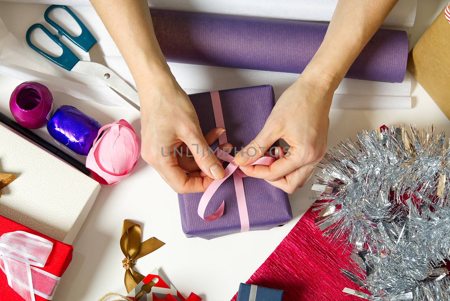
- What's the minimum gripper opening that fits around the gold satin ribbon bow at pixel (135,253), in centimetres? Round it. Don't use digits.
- Six centimetres
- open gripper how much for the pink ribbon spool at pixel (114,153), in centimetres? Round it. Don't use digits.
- Seven centimetres
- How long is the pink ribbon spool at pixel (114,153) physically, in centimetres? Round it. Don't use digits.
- Nine centimetres
